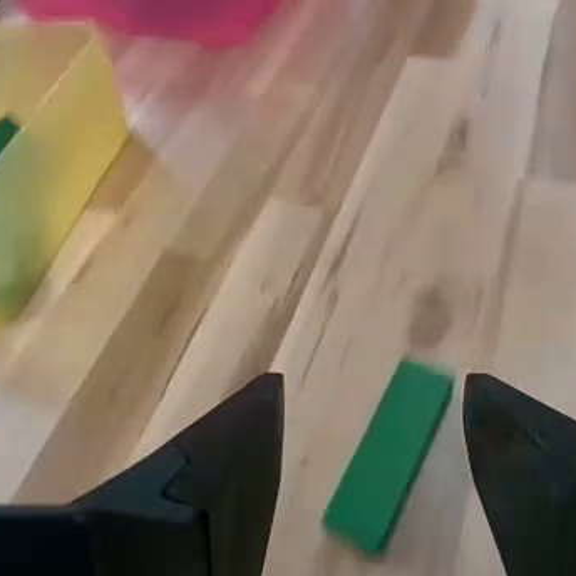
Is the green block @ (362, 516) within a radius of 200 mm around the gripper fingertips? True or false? true
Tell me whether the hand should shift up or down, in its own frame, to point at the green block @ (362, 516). down
